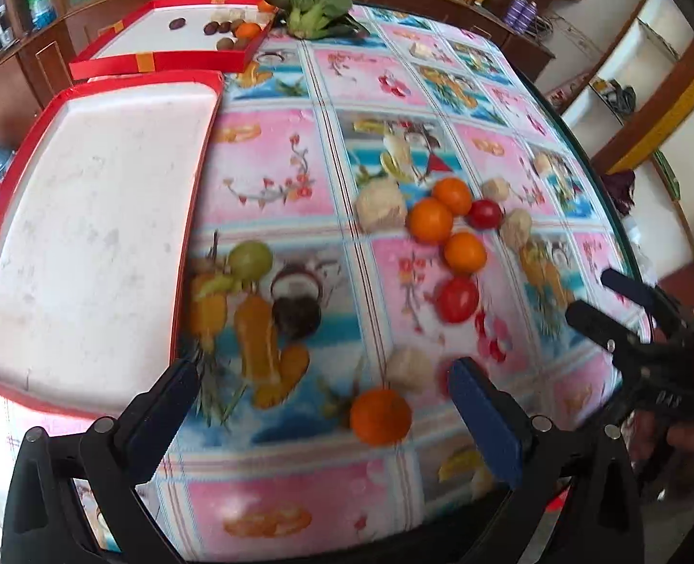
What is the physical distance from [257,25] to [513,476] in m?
0.453

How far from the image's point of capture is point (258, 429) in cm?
15.2

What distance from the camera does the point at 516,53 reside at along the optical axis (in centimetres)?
101.1

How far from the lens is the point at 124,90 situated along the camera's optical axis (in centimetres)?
18.9

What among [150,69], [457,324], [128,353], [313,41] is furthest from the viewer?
[313,41]

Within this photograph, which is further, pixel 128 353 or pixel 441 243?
pixel 441 243

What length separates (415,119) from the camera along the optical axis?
28.9 cm

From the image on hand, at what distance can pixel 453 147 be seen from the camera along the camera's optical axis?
28.8 cm

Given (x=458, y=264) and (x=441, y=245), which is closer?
(x=458, y=264)

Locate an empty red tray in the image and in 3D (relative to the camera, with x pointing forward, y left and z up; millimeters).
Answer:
(86,246), at (148, 182, 24)

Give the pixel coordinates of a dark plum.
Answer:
(297, 317)

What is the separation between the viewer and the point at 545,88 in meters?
1.152

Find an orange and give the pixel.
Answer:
(380, 415)

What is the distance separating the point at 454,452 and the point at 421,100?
0.368 meters

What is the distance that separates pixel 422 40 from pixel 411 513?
2.202 feet

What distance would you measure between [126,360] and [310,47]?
0.418 metres

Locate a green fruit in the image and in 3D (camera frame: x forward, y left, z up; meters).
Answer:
(251, 258), at (0.168, 0.056, 0.014)

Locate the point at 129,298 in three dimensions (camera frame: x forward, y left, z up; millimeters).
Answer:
(151, 136, -11)

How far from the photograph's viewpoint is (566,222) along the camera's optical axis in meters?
0.308

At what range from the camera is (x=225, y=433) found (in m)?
0.146

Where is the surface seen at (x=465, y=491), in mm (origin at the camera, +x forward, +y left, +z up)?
(160, -88, -149)
